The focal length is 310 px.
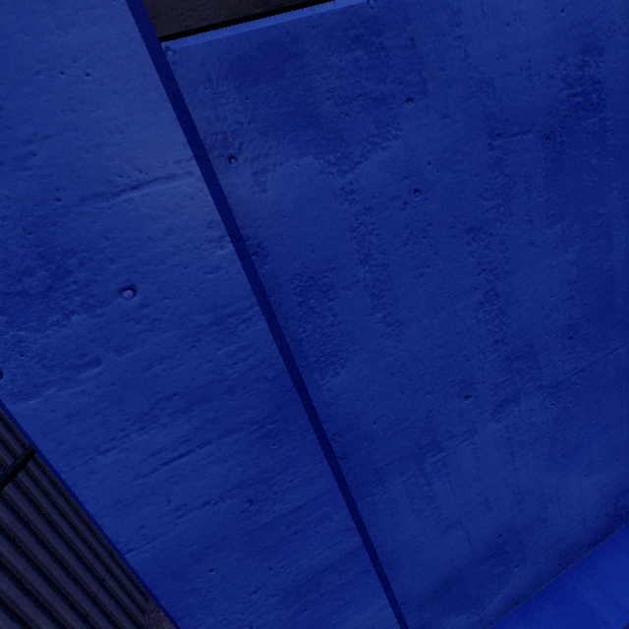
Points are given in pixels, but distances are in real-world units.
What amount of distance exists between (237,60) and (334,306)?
1.30 m

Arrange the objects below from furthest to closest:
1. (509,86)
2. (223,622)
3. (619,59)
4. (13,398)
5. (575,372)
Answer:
1. (575,372)
2. (619,59)
3. (509,86)
4. (223,622)
5. (13,398)

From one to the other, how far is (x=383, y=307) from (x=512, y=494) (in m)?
2.18

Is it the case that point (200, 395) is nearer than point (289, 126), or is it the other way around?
point (200, 395)

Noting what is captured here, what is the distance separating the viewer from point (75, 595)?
3.51m

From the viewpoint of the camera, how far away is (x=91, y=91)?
95cm

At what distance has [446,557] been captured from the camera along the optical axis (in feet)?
8.61

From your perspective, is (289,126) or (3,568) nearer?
(289,126)

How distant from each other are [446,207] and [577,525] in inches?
136

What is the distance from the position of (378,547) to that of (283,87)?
3.06 m

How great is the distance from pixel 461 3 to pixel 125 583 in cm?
677

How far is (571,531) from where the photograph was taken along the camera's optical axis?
3092 mm

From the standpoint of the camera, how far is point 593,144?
2.20 metres

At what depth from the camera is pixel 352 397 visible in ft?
6.68

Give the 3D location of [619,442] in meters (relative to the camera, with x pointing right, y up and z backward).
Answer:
(2.94, -1.23, -3.03)

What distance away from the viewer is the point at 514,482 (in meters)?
2.68

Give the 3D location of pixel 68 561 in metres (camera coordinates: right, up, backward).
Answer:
(-2.80, -2.81, -3.58)

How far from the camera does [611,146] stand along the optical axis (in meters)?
2.25

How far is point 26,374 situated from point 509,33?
292 centimetres

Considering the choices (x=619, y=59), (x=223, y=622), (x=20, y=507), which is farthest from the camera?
(x=20, y=507)

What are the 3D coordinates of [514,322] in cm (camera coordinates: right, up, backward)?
(147, -6, -232)

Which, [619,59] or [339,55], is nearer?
[339,55]

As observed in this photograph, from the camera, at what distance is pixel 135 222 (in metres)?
1.05
